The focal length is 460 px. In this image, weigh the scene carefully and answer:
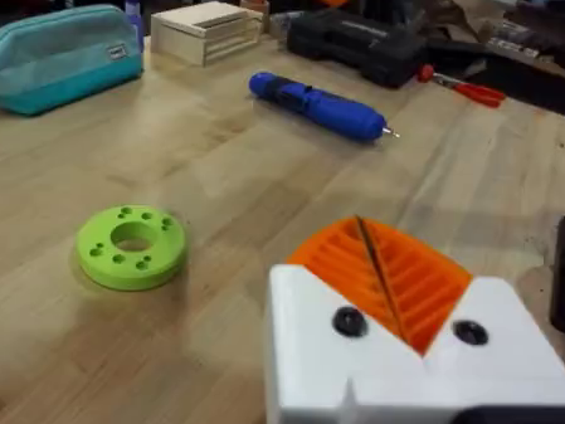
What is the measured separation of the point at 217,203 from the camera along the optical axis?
46.8 centimetres

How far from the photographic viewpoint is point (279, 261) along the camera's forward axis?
0.418m

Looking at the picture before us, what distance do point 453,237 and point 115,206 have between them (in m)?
0.351

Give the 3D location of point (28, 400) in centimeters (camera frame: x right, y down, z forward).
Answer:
(-15.7, 11.6, 27.1)

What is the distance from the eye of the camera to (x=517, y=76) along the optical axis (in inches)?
57.20

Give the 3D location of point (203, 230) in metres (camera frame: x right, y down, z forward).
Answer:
(-0.075, 0.018, 0.430)

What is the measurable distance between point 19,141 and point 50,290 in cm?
22.9

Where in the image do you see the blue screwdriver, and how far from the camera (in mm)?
(321, 106), 634 mm

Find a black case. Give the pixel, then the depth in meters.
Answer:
(365, 39), 0.823 meters

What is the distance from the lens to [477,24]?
1.466 meters

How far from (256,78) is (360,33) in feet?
0.912

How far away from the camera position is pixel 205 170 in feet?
1.673

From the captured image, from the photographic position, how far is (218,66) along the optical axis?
2.506 feet

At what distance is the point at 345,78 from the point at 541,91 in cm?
85.0

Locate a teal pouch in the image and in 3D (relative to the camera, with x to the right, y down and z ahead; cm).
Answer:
[55, 58], at (-27.9, -18.9, 54.6)

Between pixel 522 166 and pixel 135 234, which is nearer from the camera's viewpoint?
pixel 135 234

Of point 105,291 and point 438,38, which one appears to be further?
point 438,38

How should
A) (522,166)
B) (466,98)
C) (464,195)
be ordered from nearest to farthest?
(464,195)
(522,166)
(466,98)

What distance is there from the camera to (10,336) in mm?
302

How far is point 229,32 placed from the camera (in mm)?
802
